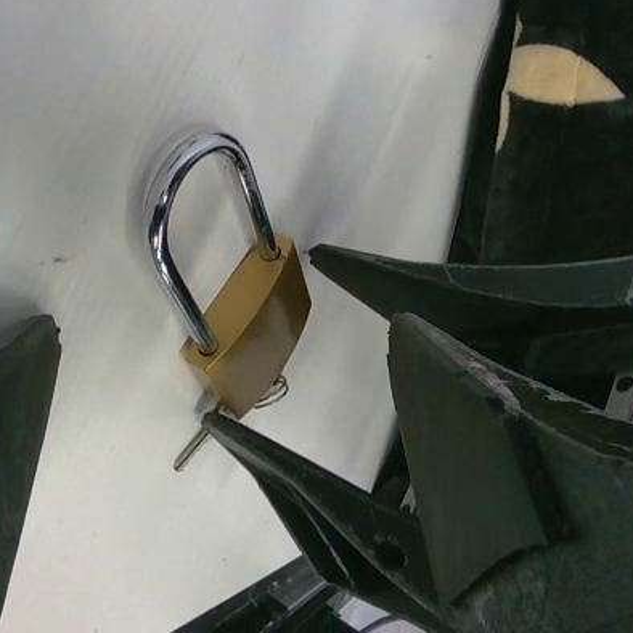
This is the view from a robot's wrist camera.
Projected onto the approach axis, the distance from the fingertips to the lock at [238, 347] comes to 2.7 centimeters.
